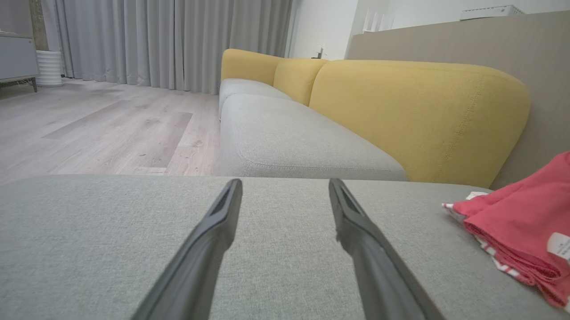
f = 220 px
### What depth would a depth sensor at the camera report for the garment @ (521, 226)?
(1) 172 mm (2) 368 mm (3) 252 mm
3

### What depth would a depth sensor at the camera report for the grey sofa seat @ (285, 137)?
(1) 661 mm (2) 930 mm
1

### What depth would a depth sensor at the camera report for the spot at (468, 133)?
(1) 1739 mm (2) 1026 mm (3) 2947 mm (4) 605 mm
4

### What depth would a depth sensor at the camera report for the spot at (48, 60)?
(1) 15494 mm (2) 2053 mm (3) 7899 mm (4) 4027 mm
2

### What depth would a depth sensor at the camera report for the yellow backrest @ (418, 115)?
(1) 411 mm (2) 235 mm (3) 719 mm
3

